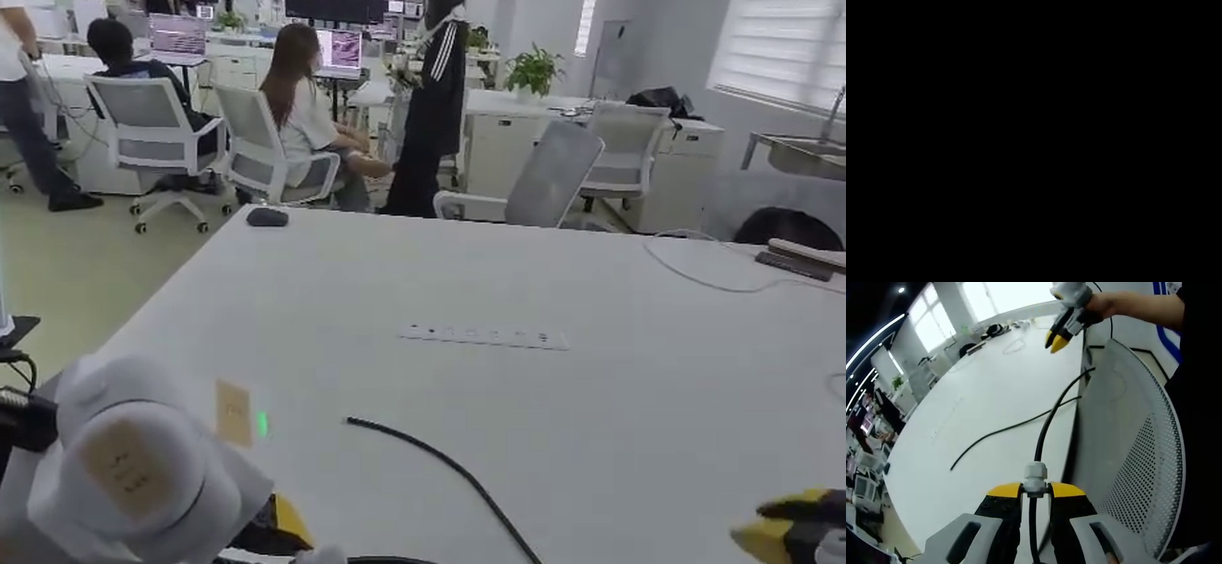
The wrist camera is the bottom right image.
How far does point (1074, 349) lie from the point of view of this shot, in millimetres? 657 millimetres
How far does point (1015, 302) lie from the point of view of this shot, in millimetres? 1645 millimetres
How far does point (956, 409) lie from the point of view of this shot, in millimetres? 611 millimetres
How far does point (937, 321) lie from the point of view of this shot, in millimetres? 2018 millimetres
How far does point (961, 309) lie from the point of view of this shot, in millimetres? 1772 millimetres
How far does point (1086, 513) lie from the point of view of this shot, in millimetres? 64 millimetres
